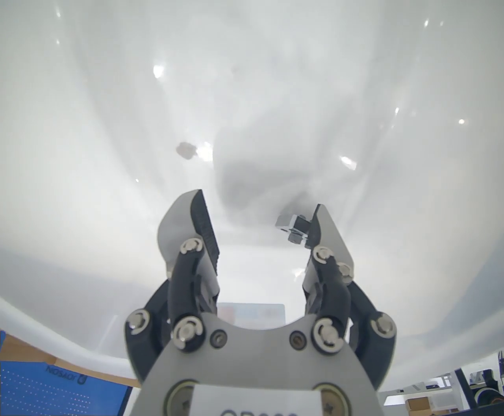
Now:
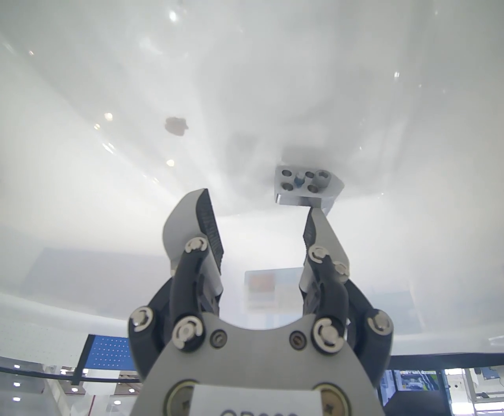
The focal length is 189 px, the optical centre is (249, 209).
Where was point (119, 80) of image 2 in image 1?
[154, 104]
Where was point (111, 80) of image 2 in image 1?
[146, 102]
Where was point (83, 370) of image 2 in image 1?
out of view
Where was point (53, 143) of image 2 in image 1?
[52, 130]
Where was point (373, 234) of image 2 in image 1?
hidden
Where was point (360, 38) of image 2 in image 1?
[338, 136]
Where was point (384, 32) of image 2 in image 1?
[353, 137]
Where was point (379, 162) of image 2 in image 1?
[335, 223]
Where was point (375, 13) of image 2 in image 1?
[350, 124]
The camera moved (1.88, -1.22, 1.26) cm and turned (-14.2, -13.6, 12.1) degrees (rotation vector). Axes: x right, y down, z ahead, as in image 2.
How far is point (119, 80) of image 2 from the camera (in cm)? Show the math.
In image 1: (154, 104)
Lens distortion: too large to triangulate
Depth ~ 8.6 cm
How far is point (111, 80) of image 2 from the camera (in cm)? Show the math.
In image 1: (146, 102)
Lens distortion: too large to triangulate
Depth ~ 8.6 cm
